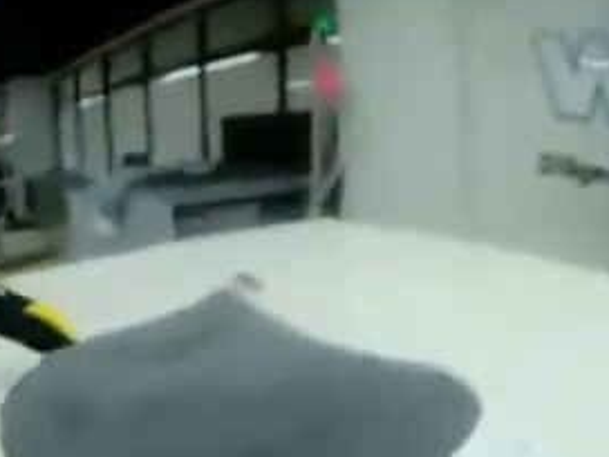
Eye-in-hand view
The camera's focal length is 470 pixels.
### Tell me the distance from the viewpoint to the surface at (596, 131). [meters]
2.02 metres.

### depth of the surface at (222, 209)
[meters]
2.37 metres.

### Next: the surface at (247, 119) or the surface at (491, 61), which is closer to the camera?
The surface at (491, 61).

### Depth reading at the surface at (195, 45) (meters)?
4.28 metres.

